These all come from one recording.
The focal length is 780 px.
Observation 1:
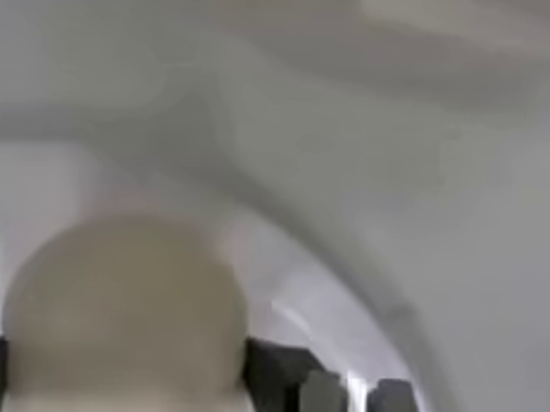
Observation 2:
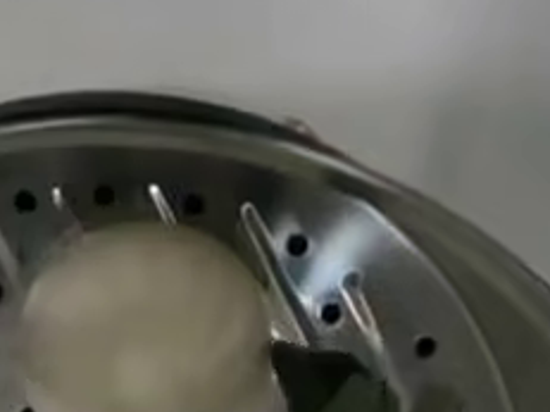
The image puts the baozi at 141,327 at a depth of 9.0 inches.
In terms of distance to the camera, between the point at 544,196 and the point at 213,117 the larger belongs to the point at 544,196.
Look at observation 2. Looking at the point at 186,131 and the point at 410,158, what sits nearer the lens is the point at 186,131.
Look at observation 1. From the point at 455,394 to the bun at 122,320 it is 6.1 inches.
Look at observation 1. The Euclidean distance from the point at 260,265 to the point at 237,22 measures 4.0 inches.
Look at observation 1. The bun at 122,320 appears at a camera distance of 9.0 inches.
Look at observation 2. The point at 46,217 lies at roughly 9.2 inches from the camera.
